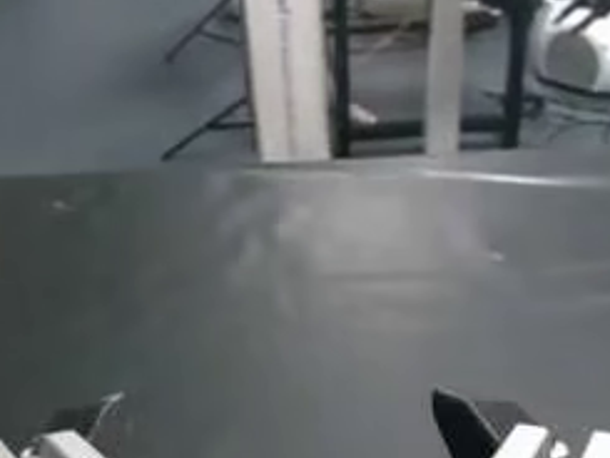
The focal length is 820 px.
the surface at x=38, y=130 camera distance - 2.74 metres
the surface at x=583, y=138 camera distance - 2.52 metres
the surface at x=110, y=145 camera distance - 2.61 metres
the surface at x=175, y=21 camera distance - 3.85 metres
